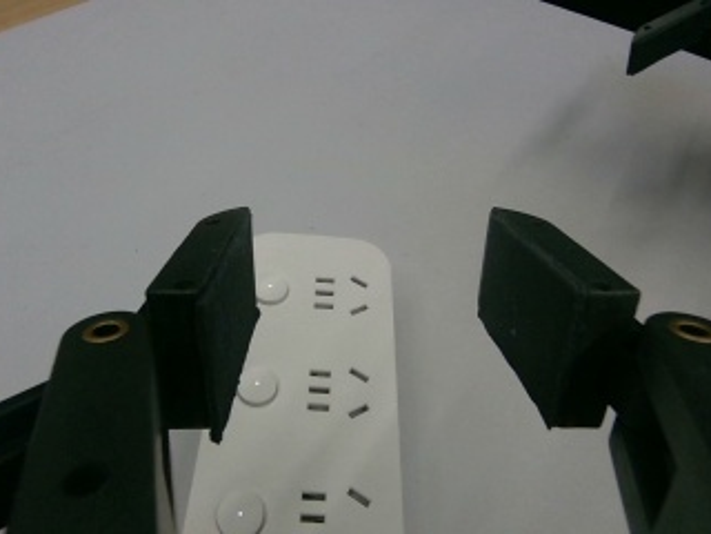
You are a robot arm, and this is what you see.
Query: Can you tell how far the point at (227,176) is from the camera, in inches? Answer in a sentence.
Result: The point at (227,176) lies at roughly 11.0 inches from the camera.
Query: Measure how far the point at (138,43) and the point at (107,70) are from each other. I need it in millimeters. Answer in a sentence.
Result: The Euclidean distance from the point at (138,43) to the point at (107,70) measures 41 millimeters.
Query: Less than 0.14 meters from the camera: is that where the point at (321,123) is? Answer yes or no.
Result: no
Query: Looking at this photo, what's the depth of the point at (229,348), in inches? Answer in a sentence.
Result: Seen from the camera, the point at (229,348) lies at a depth of 3.4 inches.
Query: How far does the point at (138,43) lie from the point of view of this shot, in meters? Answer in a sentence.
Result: The estimated depth of the point at (138,43) from the camera is 0.360 meters.
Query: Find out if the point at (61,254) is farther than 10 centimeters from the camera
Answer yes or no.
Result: yes
